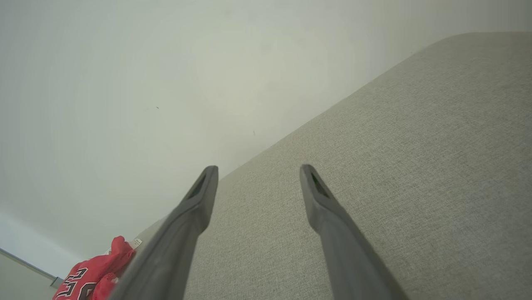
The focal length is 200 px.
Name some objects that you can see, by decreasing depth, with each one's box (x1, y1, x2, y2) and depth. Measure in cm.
red jersey: [52, 236, 135, 300], 42.1 cm
gray fabric sofa: [185, 32, 532, 299], 19.8 cm

